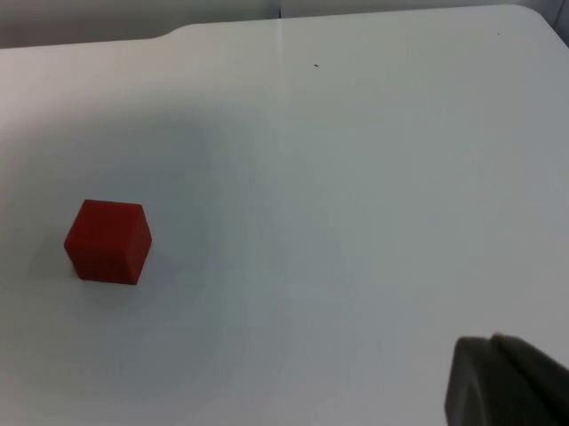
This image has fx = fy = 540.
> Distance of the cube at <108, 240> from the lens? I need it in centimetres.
42.1 centimetres.
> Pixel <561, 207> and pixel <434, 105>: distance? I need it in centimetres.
18.1 centimetres.
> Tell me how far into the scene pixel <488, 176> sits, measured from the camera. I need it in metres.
0.536 metres.
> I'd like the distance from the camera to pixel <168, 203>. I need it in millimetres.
517 millimetres.
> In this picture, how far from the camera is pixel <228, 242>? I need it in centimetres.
48.5 centimetres.
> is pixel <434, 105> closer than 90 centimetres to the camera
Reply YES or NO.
YES.
